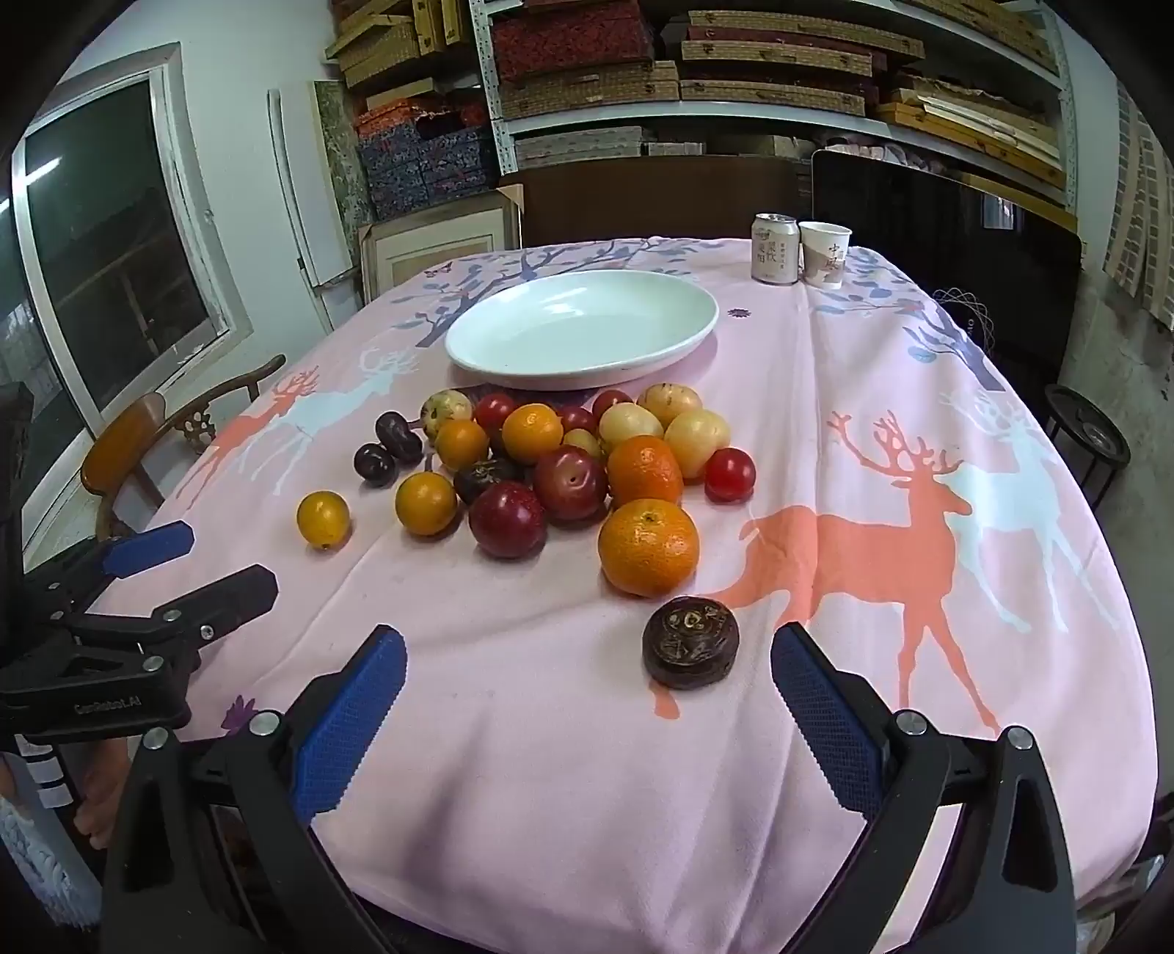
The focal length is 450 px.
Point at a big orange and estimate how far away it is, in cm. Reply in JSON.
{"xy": [650, 544], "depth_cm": 19.4}
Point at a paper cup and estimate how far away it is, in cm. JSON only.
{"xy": [825, 243], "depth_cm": 44.5}
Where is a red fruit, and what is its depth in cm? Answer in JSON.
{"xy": [507, 521], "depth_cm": 22.3}
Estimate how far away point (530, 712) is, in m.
0.17
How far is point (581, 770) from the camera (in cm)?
15.3
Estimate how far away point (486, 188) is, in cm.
123.3
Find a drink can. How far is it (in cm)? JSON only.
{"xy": [772, 233], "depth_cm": 46.1}
